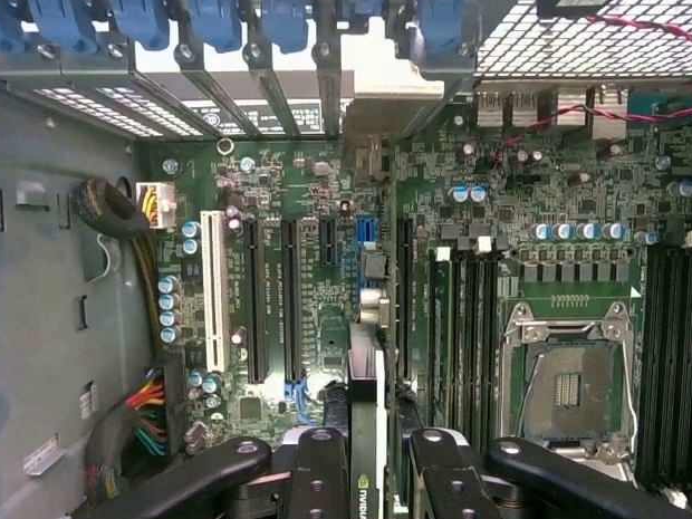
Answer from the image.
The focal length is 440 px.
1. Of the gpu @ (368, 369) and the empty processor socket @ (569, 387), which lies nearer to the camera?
gpu
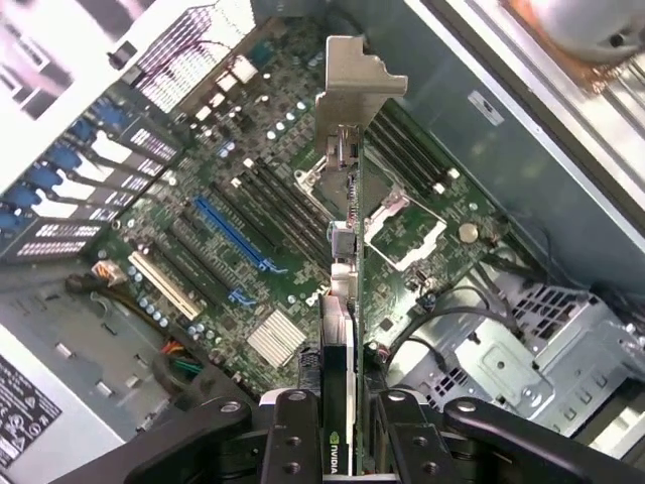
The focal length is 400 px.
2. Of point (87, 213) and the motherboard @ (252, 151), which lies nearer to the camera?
point (87, 213)
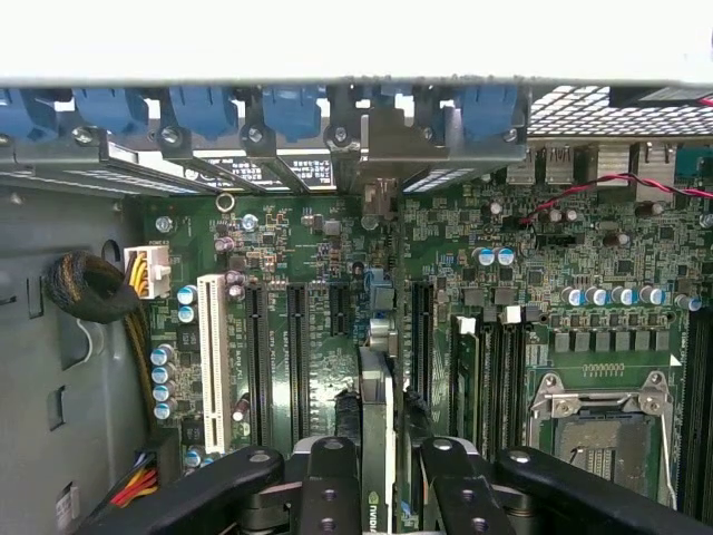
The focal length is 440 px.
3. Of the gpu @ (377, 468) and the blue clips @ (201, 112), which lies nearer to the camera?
blue clips
